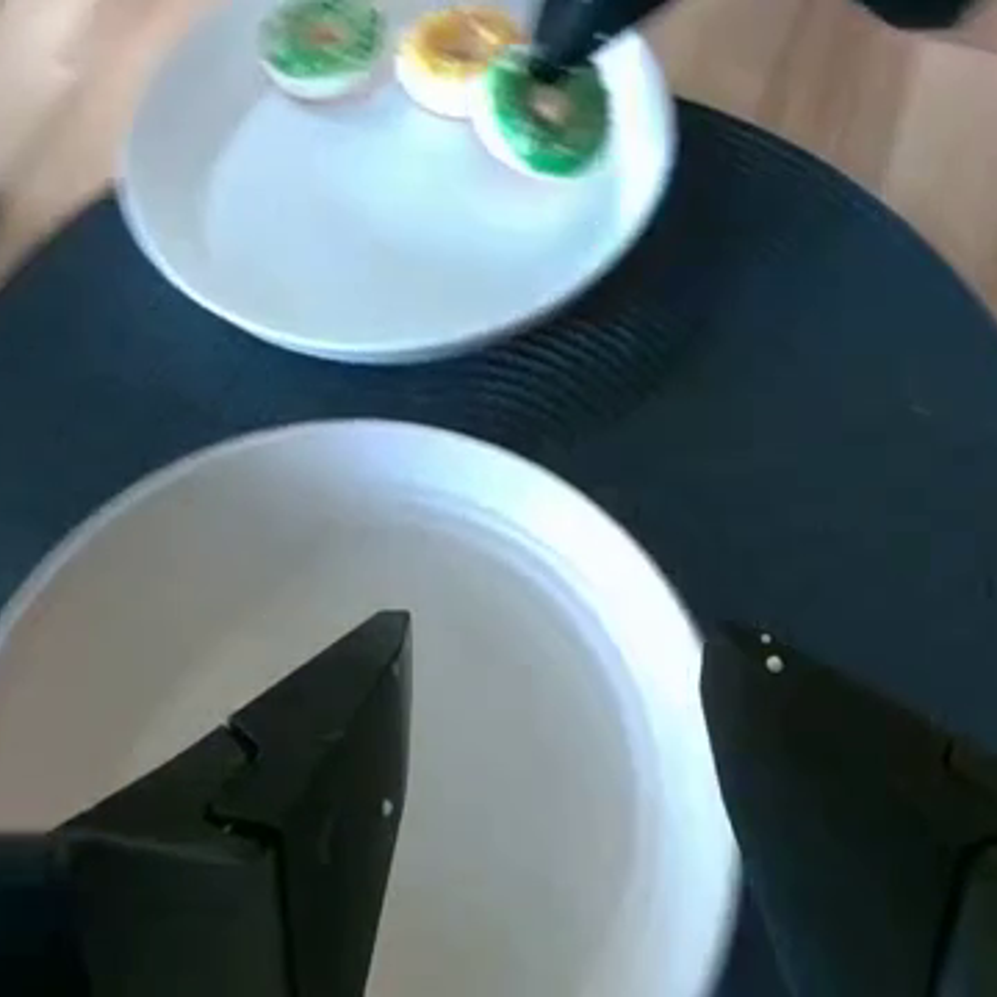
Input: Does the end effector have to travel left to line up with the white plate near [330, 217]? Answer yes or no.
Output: Yes
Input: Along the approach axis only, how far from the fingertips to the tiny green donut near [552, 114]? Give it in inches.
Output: That'd be 9 in.
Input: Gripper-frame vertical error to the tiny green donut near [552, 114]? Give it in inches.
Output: The gripper should go 3 in up.
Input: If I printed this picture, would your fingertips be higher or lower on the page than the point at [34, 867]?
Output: In the picture, the fingertips appear higher than the point at [34, 867].
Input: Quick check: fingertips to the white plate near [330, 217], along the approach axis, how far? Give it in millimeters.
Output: Approximately 247 mm.
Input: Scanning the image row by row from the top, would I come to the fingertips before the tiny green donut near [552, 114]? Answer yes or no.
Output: No.
